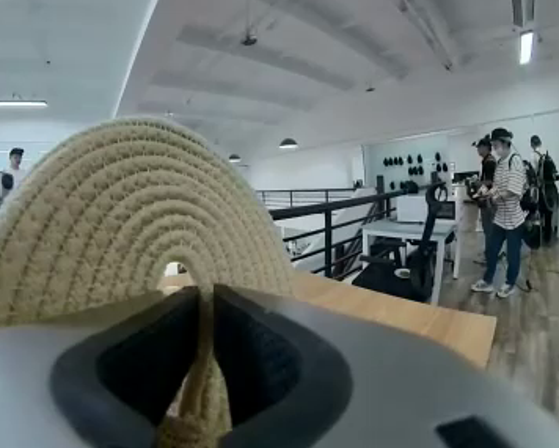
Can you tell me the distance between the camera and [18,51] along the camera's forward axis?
1585 mm

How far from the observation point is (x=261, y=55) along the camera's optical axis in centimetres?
377.2

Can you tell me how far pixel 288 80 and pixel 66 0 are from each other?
15.556 ft

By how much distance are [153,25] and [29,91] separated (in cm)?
518.7

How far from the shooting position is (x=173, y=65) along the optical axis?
3.52 meters

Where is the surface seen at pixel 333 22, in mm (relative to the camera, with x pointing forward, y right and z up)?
(2996, 1056, 2995)

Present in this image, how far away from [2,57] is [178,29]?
13.655 feet

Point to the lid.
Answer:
[116, 211]

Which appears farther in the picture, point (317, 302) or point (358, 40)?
point (358, 40)

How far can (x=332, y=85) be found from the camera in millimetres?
5224

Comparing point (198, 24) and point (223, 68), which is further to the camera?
point (223, 68)

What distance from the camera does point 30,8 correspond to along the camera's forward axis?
106.2 cm

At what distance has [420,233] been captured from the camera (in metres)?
2.08

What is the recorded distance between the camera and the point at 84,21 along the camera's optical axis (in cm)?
171.4

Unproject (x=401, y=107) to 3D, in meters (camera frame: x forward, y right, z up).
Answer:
(5.602, 3.229, 2.732)

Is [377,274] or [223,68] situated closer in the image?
[377,274]

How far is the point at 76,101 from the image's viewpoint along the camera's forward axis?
3601mm

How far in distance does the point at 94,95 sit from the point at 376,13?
5949 millimetres
